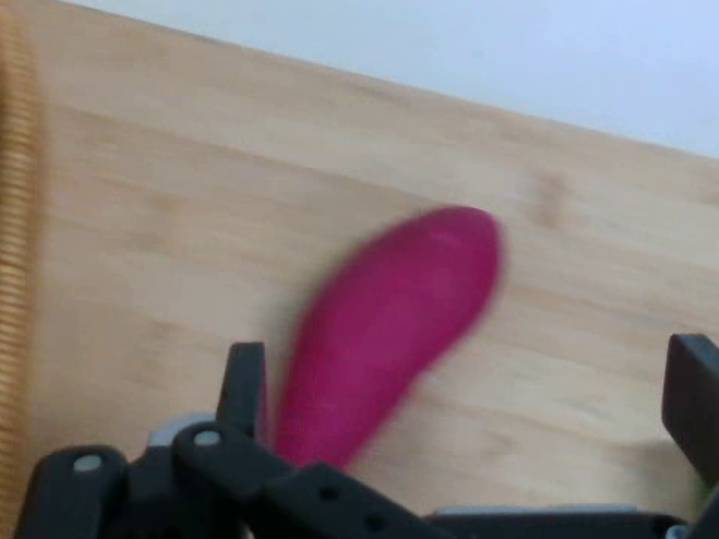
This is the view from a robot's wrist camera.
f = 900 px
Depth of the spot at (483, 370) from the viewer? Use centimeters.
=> Around 32.2 centimeters.
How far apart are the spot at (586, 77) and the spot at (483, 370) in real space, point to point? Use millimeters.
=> Around 140 millimeters.
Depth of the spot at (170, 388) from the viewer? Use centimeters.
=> Around 31.3 centimeters.
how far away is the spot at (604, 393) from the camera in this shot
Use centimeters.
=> Around 32.1 centimeters.
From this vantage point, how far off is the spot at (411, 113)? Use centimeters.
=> Around 35.6 centimeters.
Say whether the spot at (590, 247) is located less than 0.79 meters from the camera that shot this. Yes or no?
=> Yes.
